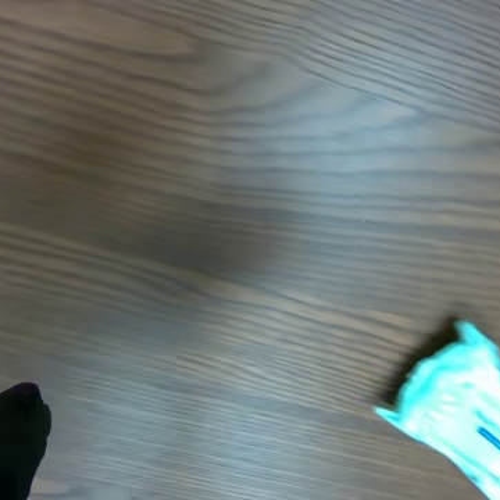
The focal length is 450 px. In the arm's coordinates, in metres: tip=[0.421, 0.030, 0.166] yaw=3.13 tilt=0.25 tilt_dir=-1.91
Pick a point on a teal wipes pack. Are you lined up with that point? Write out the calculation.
Teal wipes pack: pixel (464, 400)
Going straight down, the gripper lands at: (240, 246)
Error right in the picture ≈ 0.137 m
Error up in the picture ≈ -0.093 m
Picture right, in the arm's axes = (cos(yaw), sin(yaw)) = (cos(3.13), sin(3.13)) = (-1.000, 0.012)
Picture up, in the arm's axes = (-sin(yaw), cos(yaw)) = (-0.012, -1.000)
Move = error right · picture right + error up · picture up = 0.137 · (-1.000, 0.012) + (-0.093) · (-0.012, -1.000) = (-0.136, 0.095) m
Goal = tip + move = (0.421, 0.030) + (-0.136, 0.095) = (0.285, 0.125) m
Distance to move = √((-0.136)² + 0.095²) = 0.166 m
Lined up (within 0.02 m)? 0.166 ≥ 0.02, so no
